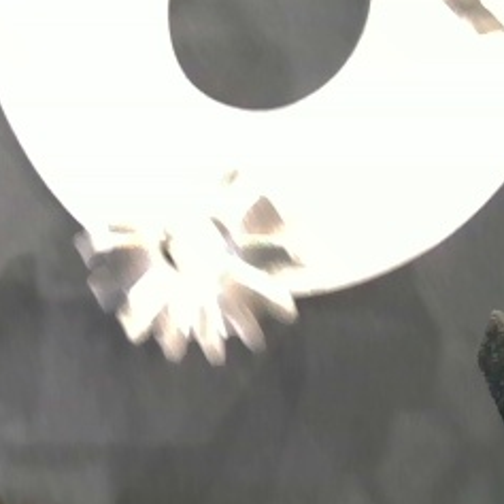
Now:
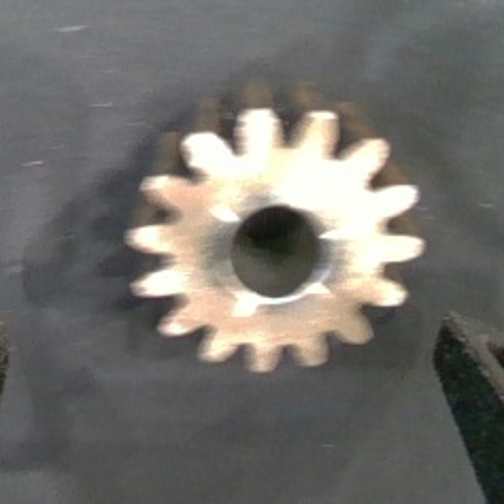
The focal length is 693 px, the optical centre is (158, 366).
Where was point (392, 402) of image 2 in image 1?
out of view
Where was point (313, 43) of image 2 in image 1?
[25, 484]
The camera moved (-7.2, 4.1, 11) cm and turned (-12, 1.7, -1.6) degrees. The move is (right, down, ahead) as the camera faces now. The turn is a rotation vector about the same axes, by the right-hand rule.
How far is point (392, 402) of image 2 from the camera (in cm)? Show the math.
Same point in image 1: out of view, so can't triangulate
Depth by eye ≈ 14.3 cm
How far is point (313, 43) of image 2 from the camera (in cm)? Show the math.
Same point in image 1: (25, 484)
Lens distortion: small
With the camera's turn undone = (25, 484) rotated by (12, -1.7, 1.6) degrees = (4, 334)
Parallax in x = 4 - 313 = -309 px
Pixels from centre = 4 - 158 = -154 px
Depth = (focal length × move right - pixels from centre × move ahead) / parallax = (693 × (-7.2) - (-154) × 11) / (-309) = (-4989.6 - (-1694)) / (-309) = -3295.6 / (-309) = 10.7 cm
